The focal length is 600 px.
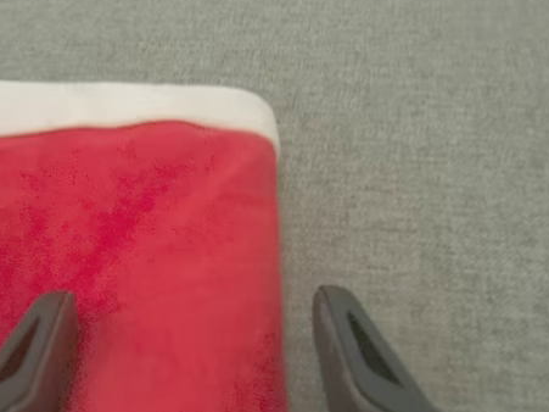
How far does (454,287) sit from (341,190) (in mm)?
36

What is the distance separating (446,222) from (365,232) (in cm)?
1.8

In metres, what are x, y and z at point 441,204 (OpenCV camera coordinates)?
(0.038, 0.000, 0.141)

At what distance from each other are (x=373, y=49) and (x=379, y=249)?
0.262 ft

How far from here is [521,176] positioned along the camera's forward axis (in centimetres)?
14.5

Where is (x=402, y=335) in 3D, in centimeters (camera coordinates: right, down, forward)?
(2.5, 2.5, 11.7)

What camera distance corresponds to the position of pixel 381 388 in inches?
3.35

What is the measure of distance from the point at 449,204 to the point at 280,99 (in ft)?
0.194

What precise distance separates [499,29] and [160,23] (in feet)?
0.357

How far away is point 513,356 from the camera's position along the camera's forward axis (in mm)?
113

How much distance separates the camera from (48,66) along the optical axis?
199mm

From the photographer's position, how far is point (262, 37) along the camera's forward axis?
7.92 inches

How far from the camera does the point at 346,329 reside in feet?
0.319

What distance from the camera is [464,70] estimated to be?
0.582 feet

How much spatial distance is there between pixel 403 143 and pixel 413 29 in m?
0.055

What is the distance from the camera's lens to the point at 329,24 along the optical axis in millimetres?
203

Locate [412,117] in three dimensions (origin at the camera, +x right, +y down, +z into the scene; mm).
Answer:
(36, -22, 164)

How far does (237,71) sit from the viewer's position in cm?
18.7
